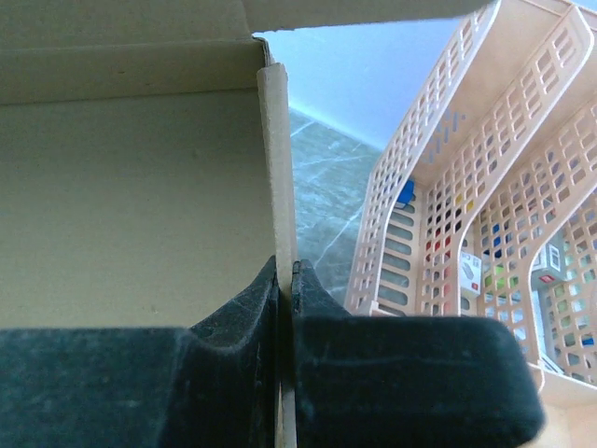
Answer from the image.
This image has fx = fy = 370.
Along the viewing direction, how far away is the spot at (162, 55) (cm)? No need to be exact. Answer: About 15 cm
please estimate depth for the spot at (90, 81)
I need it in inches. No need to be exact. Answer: About 7 in
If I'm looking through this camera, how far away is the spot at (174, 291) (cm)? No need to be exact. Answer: About 19 cm
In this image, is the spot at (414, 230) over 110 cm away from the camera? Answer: No
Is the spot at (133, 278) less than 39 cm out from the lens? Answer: Yes
